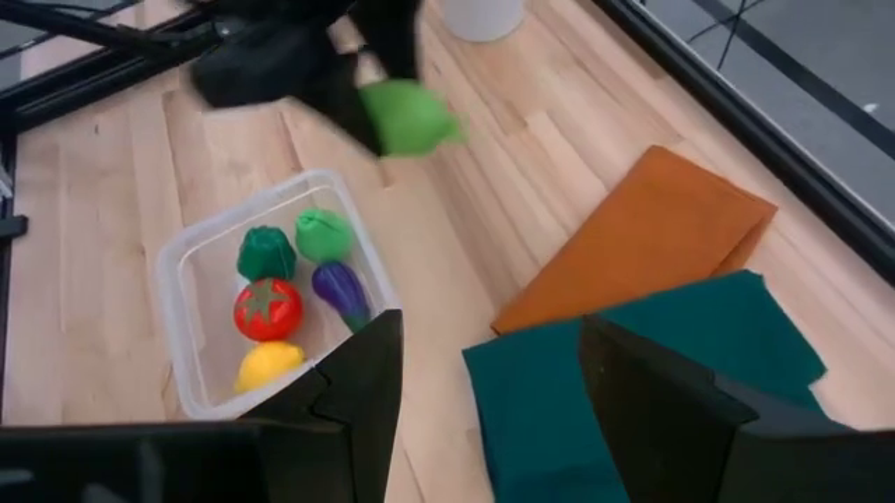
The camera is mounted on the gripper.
The red tomato at pixel (269, 312) is how far from the camera?
=> About 14.3 in.
Can you estimate how wide the red tomato at pixel (269, 312) actually is?
=> About 2.1 in.
Compute the norm of the vector from the yellow lemon at pixel (274, 356) to the dark green cloth at pixel (719, 320).
=> About 13.3 in.
